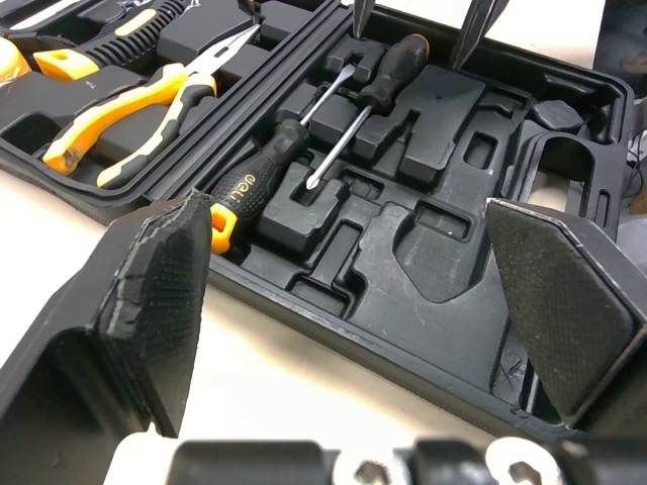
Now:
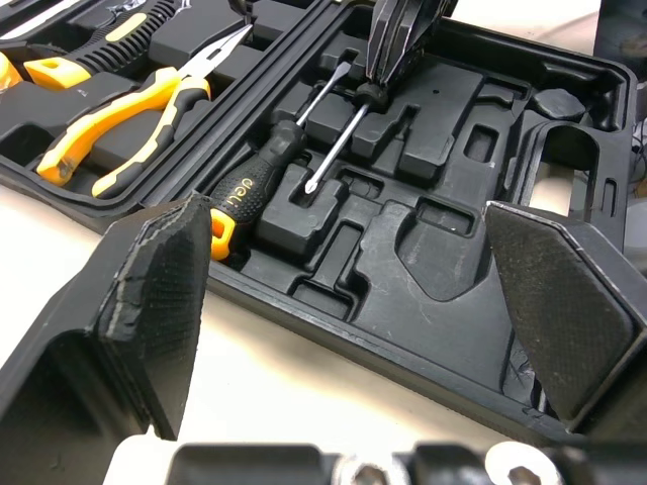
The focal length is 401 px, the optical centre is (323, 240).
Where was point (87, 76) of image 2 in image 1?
[95, 68]
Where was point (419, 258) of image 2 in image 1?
[415, 259]
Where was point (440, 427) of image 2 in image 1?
[430, 426]
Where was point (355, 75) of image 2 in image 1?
[359, 77]
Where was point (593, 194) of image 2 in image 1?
[587, 205]
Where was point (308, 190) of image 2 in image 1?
[309, 186]
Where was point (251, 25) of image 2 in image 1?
[258, 25]
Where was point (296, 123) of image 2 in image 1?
[300, 123]
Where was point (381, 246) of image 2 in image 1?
[379, 246]
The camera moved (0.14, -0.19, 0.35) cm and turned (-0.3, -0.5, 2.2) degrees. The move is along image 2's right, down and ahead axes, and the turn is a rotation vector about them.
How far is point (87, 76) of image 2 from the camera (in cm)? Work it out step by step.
Match in image 1: (95, 68)
Lens distortion: small
With the camera's turn undone = (95, 68) rotated by (0.3, 0.5, -2.2) degrees = (93, 75)
Shift in x = 93 − 87 = 6 px, too small to triangulate
Estimated depth ≈ 22.7 cm
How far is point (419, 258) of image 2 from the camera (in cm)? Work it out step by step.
Match in image 1: (415, 259)
Lens distortion: small
With the camera's turn undone = (415, 259) rotated by (0.3, 0.5, -2.2) degrees = (419, 253)
Shift in y = 253 − 258 = -5 px, too small to triangulate
Estimated depth ≈ 19.5 cm
